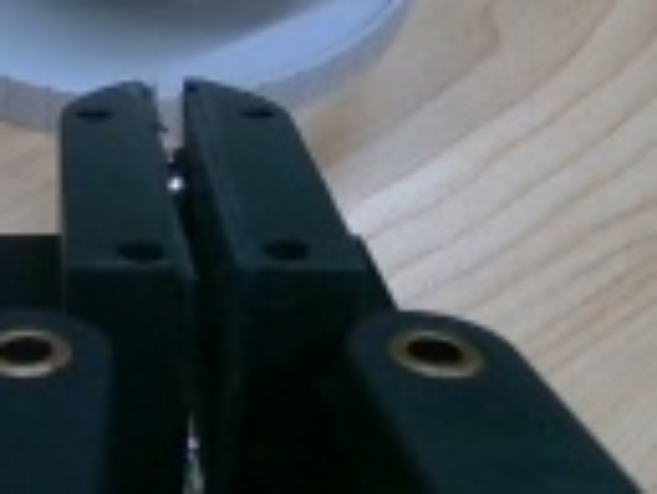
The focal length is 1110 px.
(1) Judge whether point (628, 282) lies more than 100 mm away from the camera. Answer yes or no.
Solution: yes
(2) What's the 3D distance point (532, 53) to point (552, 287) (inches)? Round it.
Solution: 3 in
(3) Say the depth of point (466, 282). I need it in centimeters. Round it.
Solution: 26 cm
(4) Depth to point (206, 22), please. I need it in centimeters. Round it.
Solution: 26 cm
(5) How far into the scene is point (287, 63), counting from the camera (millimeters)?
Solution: 261 mm
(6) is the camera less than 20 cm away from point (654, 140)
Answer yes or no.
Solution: no
